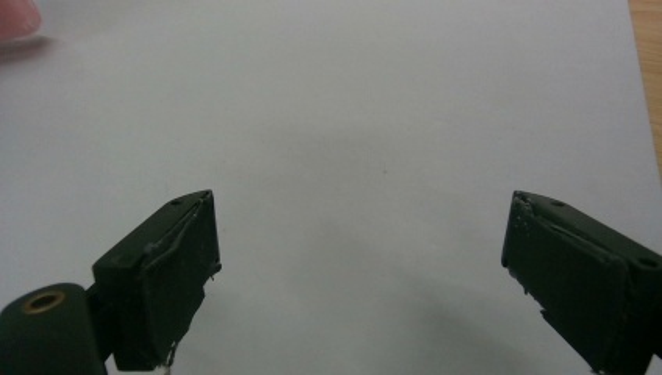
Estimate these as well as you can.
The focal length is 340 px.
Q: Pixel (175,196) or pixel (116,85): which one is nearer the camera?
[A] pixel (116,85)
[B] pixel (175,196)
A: [B]
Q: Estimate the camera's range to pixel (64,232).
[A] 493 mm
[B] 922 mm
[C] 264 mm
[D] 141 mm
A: [D]
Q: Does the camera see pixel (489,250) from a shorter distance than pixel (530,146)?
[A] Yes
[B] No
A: [A]
